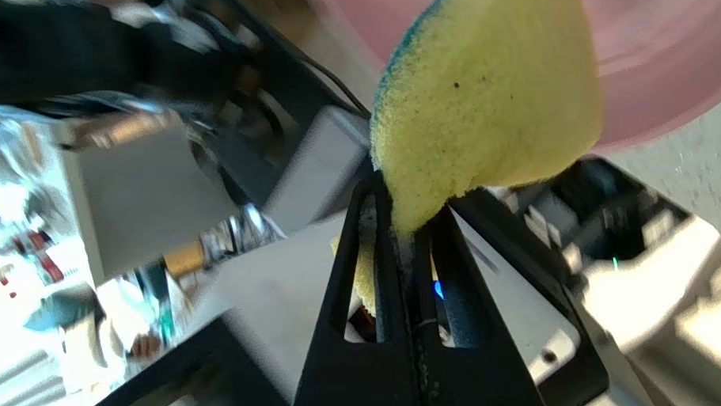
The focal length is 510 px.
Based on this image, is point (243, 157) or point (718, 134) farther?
point (243, 157)

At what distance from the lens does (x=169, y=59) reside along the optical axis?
0.45m

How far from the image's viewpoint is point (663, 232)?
97.7cm

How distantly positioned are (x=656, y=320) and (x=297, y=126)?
88.7 centimetres

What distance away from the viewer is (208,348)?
22.2 centimetres

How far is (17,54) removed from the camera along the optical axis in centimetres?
36.3

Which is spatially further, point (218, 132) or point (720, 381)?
point (720, 381)

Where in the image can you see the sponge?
(496,92)

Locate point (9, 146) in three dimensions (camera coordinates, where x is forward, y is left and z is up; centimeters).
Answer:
(155.0, 108.8, 17.5)

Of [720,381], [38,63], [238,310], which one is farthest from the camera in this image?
[720,381]

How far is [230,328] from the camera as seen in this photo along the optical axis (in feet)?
0.73

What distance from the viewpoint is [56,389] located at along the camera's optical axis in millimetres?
3703

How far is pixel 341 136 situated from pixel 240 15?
6.76 inches

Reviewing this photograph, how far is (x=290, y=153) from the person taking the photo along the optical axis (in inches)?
19.69

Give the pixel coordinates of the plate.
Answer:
[670,20]

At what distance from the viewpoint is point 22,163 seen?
153.8 centimetres

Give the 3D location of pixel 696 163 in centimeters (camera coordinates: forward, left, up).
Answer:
(26.2, -17.1, 2.0)

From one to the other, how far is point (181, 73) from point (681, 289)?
0.95m

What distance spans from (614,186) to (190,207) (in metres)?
1.31
